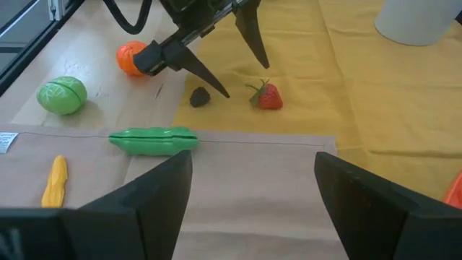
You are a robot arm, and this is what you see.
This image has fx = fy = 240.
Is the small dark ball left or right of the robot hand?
Left
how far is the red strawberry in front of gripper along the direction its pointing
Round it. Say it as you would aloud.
Nineteen centimetres
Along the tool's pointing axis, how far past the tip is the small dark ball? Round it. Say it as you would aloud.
Twenty centimetres
